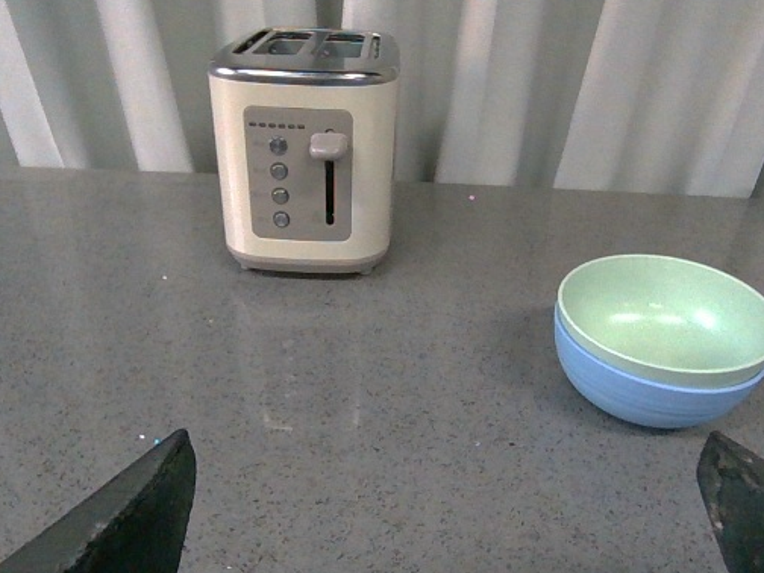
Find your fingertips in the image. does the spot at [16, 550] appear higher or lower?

Lower

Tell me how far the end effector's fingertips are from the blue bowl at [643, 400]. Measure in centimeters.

About 29.5 centimeters

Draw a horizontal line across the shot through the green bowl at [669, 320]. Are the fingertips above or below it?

Below

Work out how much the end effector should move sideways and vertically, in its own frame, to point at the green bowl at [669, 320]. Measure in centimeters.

20.3 centimeters to the right / 15.1 centimeters down

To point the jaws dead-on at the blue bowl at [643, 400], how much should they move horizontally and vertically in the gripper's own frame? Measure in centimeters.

14.5 centimeters to the right / 14.8 centimeters down

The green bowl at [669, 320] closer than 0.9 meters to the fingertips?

Yep

